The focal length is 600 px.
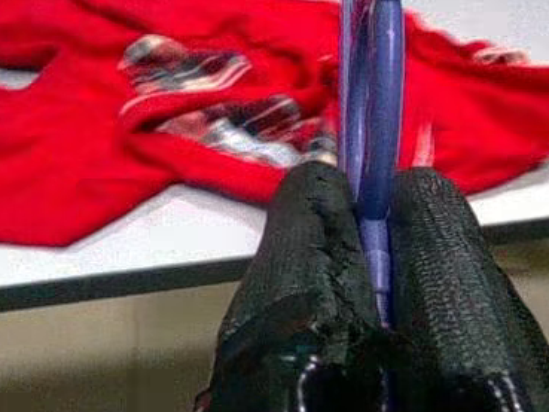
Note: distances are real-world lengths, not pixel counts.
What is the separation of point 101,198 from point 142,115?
0.200 feet

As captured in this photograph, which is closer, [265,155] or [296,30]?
[265,155]

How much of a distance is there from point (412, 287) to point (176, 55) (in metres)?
0.41

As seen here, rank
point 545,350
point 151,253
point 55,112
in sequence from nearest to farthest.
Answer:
point 545,350, point 151,253, point 55,112

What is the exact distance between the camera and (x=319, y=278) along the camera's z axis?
6.6cm

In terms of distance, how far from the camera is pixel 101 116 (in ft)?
1.29

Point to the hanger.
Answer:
(374, 94)

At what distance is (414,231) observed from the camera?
0.08m

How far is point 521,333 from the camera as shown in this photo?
6.2 centimetres

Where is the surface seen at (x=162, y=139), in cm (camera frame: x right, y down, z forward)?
(-6.6, -4.0, 35.5)

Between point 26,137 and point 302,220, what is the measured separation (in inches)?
13.32

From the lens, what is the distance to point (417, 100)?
1.308 feet

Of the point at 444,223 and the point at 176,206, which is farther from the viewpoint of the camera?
the point at 176,206

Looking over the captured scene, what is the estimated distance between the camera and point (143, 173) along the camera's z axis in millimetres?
343

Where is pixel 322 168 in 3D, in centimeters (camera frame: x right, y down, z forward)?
(0.7, -0.6, 9.0)

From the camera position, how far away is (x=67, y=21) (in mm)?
491

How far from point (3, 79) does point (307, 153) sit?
0.27 m

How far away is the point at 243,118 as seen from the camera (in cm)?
36.8
